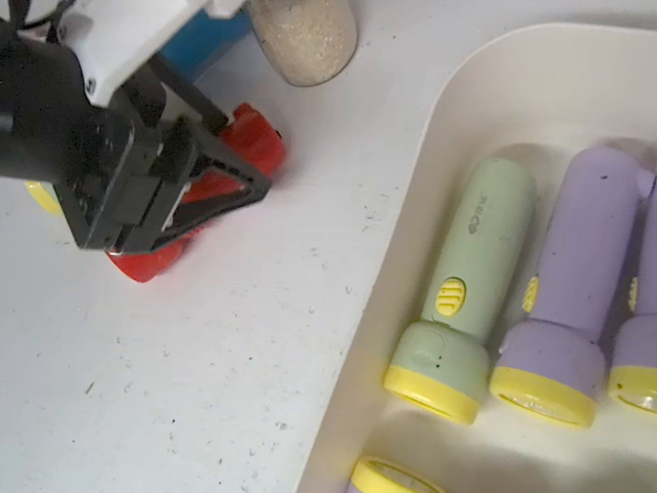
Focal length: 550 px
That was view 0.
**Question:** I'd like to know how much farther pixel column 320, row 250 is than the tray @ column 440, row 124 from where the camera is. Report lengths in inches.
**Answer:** about 3.2 inches

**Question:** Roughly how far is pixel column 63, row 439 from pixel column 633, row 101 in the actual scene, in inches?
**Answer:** about 14.6 inches

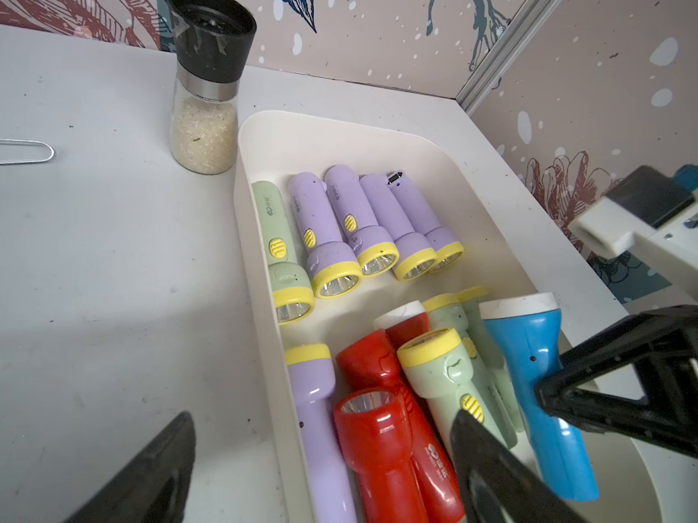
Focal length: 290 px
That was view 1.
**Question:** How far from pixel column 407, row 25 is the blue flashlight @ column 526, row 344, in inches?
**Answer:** about 22.0 inches

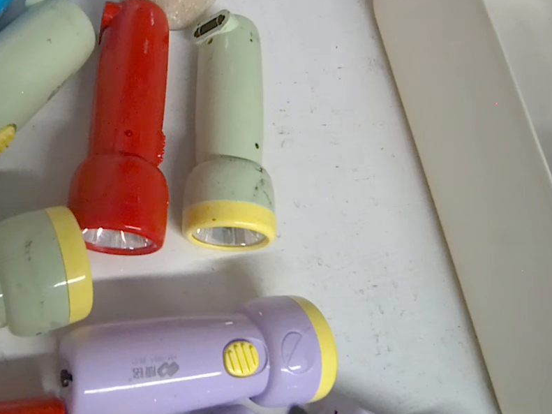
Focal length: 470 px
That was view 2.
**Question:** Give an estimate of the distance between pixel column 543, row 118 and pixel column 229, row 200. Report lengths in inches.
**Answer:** about 14.6 inches

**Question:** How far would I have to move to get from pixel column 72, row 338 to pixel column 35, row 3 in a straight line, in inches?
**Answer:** about 5.7 inches

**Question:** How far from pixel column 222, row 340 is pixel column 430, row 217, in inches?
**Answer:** about 8.3 inches

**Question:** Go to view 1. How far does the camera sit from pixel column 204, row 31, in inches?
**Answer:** about 7.3 inches

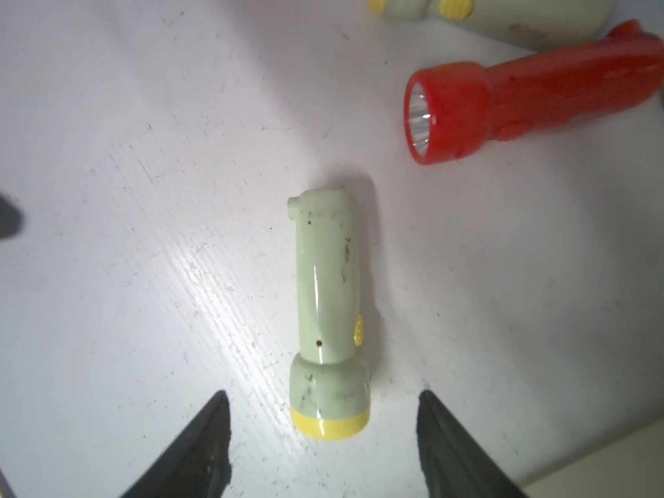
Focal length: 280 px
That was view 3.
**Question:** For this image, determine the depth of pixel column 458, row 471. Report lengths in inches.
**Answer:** about 2.7 inches

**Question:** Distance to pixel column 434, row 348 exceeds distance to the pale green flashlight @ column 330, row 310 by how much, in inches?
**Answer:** about 1.2 inches

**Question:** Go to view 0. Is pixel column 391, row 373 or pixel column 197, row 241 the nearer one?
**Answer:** pixel column 391, row 373

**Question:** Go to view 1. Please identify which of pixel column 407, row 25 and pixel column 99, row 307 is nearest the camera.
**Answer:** pixel column 99, row 307

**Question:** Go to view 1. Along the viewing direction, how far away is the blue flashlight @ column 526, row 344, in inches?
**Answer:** about 7.9 inches

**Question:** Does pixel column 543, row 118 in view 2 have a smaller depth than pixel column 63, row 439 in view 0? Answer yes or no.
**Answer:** no

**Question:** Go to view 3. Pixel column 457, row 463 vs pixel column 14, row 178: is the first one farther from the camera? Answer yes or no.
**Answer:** no

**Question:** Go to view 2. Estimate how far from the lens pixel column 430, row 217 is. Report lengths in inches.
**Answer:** about 14.7 inches

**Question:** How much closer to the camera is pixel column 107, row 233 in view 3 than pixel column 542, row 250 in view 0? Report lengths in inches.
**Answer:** 2.3 inches

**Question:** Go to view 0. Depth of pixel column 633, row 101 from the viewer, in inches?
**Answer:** about 9.9 inches

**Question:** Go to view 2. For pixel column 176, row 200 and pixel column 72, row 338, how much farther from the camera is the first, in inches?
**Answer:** about 2.9 inches

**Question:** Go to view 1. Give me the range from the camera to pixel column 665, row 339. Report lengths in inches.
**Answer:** about 6.7 inches

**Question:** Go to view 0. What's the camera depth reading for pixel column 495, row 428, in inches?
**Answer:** about 10.2 inches

